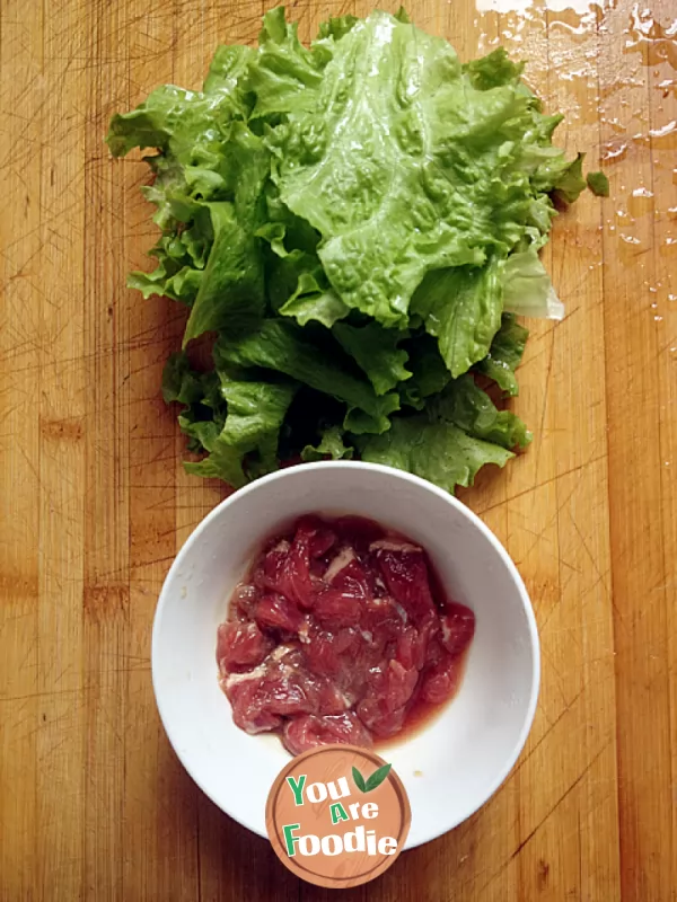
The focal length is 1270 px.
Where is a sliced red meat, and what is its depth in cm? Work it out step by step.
Location: (339, 636)
Endpoints: (221, 674), (467, 609)
Span in the image = √((467 − 221)² + (674 − 609)²) = 254 px
True span ≈ 8.3 cm
Distance = focal length × true span ÷ span in the image = 1270 × 8.3 ÷ 254 = 41.5 cm
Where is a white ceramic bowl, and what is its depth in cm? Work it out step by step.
Location: (420, 759)
Endpoints: (156, 613), (538, 678)
Span in the image = √((538 − 156)² + (678 − 613)²) = 387 px
True span ≈ 12.3 cm
Distance = focal length × true span ÷ span in the image = 1270 × 12.3 ÷ 387 = 40.4 cm
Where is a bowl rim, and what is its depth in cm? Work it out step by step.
Location: (425, 487)
Endpoints: (168, 572), (537, 673)
Span in the image = √((537 − 168)² + (673 − 572)²) = 383 px
True span ≈ 11.8 cm
Distance = focal length × true span ÷ span in the image = 1270 × 11.8 ÷ 383 = 39.1 cm
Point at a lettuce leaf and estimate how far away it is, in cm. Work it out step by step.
Location: (307, 369)
Endpoints: (221, 335), (395, 409)
Span in the image = √((395 − 221)² + (409 − 335)²) = 189 px
True span ≈ 6.1 cm
Distance = focal length × true span ÷ span in the image = 1270 × 6.1 ÷ 189 = 41.0 cm
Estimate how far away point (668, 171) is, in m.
0.444
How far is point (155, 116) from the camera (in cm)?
42.0
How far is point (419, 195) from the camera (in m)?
0.389
